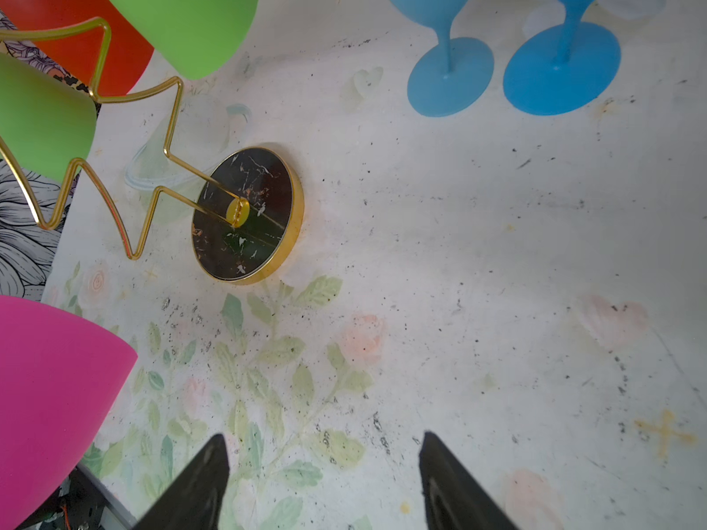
camera-to-point <441, 432> distance:
237 millimetres
sensor-to-point <462, 389> distance:
239 millimetres
point <503, 243> distance from viewpoint:
252 millimetres
